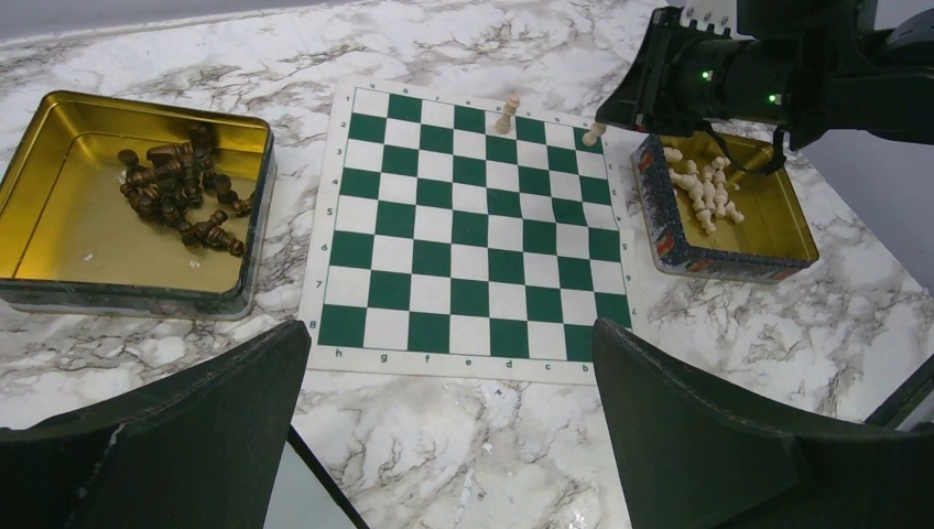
Q: Say whether the arm needs to shift left or right to align with the gold tin at pixel (95, 261).
A: Left
Q: What's the camera's distance to the gold tin at pixel (95, 261)? No need to be exact.
A: 38 cm
Q: Where along the depth axis is the board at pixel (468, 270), counting from the camera? No need to be exact.
A: 46 cm
